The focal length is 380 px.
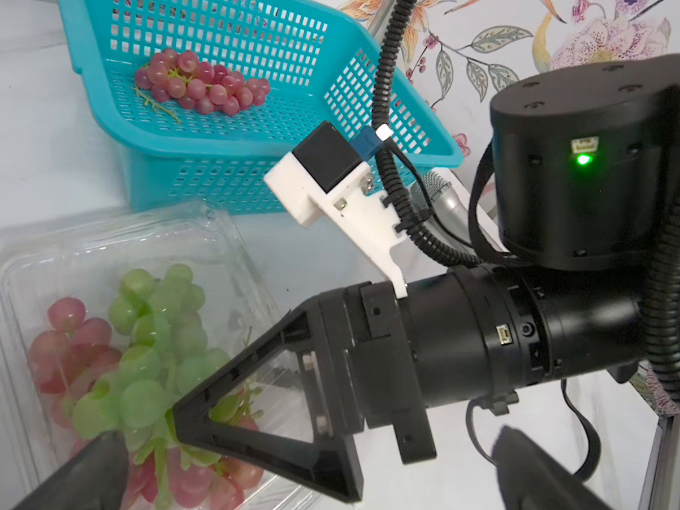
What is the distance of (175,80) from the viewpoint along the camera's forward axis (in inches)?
13.85

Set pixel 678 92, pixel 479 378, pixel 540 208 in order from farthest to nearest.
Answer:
pixel 479 378
pixel 540 208
pixel 678 92

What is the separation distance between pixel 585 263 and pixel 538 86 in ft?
0.203

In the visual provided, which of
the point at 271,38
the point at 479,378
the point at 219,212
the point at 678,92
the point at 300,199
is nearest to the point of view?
the point at 678,92

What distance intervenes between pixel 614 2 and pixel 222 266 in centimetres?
58.6

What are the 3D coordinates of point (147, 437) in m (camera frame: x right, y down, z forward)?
(-0.081, 0.072, 0.158)

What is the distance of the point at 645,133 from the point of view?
0.116 metres

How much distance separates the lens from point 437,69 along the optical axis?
2.217 feet

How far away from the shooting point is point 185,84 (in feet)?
1.191

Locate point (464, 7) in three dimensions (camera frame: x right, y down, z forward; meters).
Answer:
(0.202, -0.382, 0.626)

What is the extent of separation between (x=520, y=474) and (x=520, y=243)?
84 millimetres

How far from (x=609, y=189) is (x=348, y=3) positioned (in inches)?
25.38

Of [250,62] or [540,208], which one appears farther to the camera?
[250,62]

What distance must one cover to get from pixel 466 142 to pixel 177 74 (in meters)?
0.490

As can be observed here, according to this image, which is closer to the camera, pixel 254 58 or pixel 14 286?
pixel 14 286

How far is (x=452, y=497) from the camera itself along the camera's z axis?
0.301 m

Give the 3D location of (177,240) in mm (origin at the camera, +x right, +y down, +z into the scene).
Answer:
(-130, -11, 295)

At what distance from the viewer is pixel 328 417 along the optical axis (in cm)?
13.6

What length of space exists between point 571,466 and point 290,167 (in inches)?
15.41

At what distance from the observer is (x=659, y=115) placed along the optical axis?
114 mm

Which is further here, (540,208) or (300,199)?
(300,199)

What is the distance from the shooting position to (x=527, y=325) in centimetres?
15.7

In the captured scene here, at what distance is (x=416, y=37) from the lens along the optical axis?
68.8 centimetres
